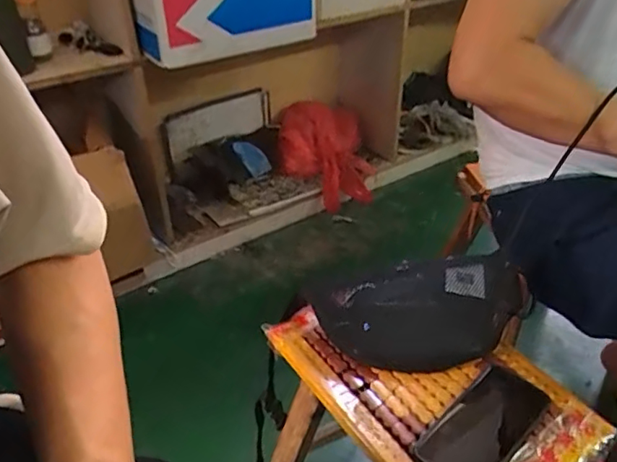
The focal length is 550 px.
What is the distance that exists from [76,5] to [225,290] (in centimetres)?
78.0

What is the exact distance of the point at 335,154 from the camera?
175.2cm

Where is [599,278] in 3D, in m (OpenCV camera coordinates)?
(0.398, 0.065, 0.758)

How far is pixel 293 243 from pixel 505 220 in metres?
0.799

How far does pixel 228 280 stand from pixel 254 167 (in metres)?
0.392

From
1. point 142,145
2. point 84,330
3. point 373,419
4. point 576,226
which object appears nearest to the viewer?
point 84,330

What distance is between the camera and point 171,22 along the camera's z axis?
3.643 feet

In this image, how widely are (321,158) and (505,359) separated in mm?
1086

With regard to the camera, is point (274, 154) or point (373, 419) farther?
point (274, 154)

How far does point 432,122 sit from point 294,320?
1.400 meters

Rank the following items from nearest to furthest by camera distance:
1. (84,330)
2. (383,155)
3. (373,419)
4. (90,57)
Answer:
1. (84,330)
2. (373,419)
3. (90,57)
4. (383,155)

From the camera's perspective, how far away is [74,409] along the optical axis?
13.50 inches

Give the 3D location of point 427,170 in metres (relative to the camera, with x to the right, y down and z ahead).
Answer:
(0.395, -0.203, 1.838)

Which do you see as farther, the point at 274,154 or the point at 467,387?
the point at 274,154

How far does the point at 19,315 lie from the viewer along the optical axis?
36.5 cm

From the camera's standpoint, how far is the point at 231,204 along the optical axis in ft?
5.367

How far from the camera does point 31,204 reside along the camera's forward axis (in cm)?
33.6

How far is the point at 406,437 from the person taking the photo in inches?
23.93

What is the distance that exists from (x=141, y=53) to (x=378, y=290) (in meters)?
0.755

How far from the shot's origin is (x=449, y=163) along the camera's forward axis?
1.947 metres

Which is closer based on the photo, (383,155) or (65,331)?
(65,331)

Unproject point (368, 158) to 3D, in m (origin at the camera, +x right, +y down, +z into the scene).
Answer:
(0.203, -0.245, 1.863)

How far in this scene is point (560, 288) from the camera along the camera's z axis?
0.802 m
